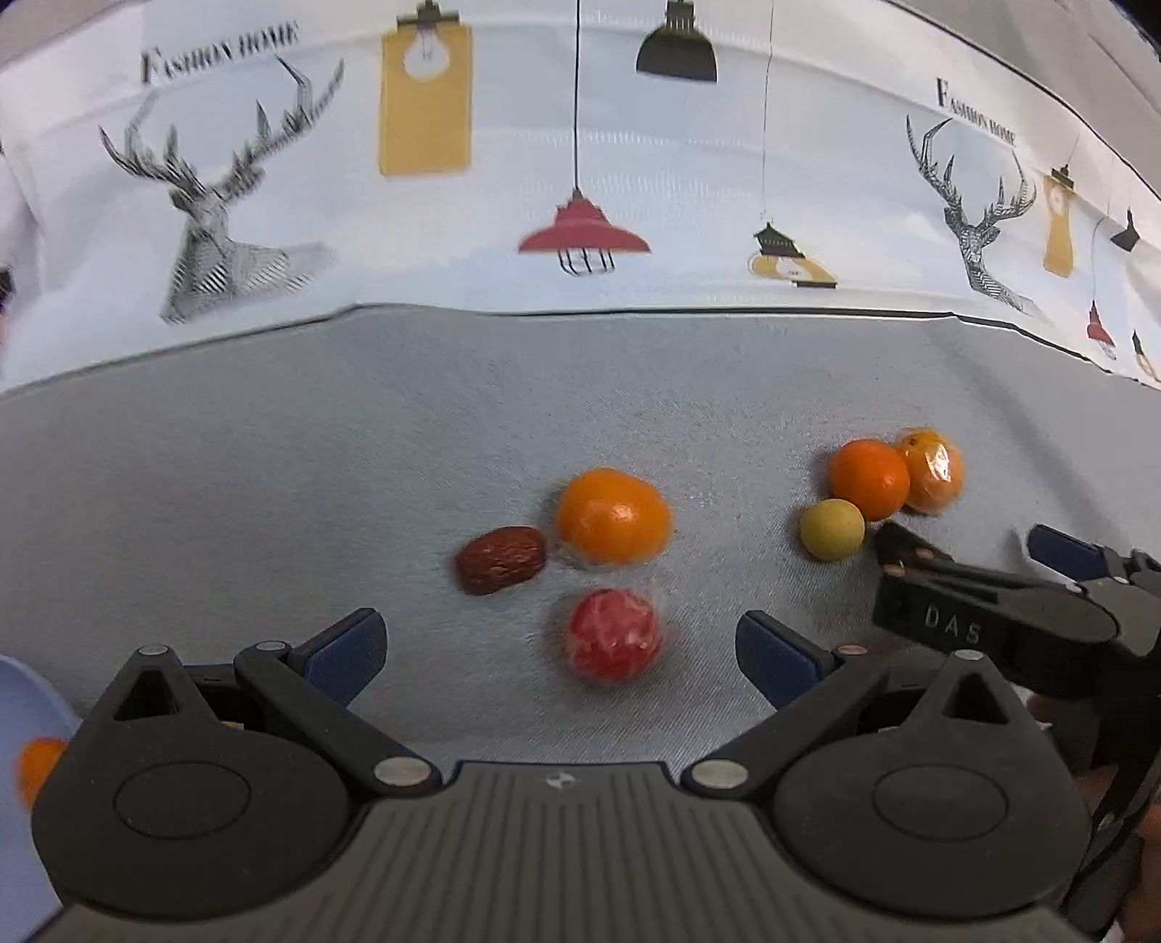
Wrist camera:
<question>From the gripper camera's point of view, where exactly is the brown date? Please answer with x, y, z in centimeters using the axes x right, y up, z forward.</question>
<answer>(-2.3, -2.6, 18.7)</answer>
